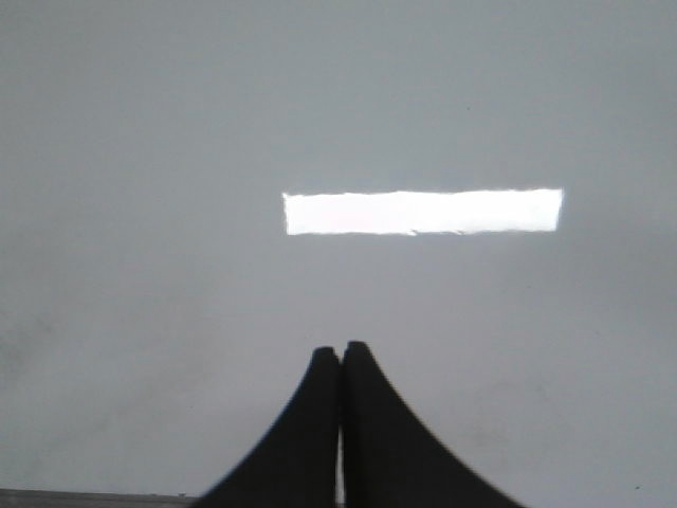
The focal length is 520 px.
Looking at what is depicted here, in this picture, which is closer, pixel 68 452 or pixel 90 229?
pixel 68 452

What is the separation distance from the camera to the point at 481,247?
0.960 ft

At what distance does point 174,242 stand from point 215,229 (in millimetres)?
25

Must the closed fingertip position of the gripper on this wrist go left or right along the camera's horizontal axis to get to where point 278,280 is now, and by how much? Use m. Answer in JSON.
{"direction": "left", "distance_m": 0.037}

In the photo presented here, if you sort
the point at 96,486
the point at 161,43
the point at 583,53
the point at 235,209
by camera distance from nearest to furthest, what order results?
the point at 96,486
the point at 235,209
the point at 583,53
the point at 161,43

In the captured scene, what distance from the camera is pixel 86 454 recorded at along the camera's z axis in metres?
0.26

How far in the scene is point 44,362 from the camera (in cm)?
28.1

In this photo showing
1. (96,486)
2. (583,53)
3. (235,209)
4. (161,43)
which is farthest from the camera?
(161,43)

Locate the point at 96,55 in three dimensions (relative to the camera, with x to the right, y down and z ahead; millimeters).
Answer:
(-170, -130, 362)

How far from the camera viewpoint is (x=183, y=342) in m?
0.28

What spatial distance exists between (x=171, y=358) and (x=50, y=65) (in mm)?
231

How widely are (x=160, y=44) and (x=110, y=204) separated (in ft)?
0.40

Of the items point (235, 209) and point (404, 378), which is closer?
point (404, 378)

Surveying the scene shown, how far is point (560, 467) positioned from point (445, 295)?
0.320 ft

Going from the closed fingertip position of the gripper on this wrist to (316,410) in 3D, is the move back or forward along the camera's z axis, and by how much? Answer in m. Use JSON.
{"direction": "back", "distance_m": 0.032}

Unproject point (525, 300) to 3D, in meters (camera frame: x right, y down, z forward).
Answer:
(0.098, 0.031, 0.280)

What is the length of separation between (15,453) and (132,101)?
0.22 meters

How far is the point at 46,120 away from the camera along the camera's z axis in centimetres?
34.3

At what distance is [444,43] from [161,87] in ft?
0.63

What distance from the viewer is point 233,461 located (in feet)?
0.84

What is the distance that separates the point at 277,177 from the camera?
0.32 m

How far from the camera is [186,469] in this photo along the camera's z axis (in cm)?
25.6

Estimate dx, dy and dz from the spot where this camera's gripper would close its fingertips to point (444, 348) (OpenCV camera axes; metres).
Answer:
(0.053, 0.024, 0.156)

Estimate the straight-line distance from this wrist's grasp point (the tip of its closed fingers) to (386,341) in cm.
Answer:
16.1

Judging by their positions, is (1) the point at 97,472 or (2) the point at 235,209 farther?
(2) the point at 235,209

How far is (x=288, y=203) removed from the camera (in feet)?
1.02

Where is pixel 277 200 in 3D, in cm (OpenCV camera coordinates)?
(-3.9, -2.6, 31.1)
